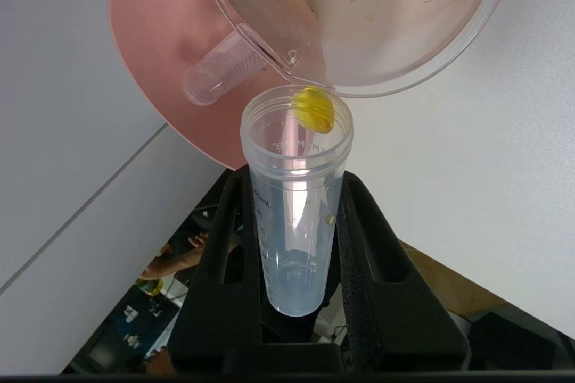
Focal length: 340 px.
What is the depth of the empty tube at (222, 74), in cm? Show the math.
Real span ≈ 2.9 cm
Edges: (205, 55), (233, 87)
Span in pixels = √((233 − 205)² + (87 − 55)²) = 43 px
Depth = focal length × real span ÷ span in pixels = 340 × 2.9 ÷ 43 = 22.9 cm
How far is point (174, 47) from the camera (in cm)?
25.5
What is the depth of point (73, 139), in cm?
31.9
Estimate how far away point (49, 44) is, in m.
0.254
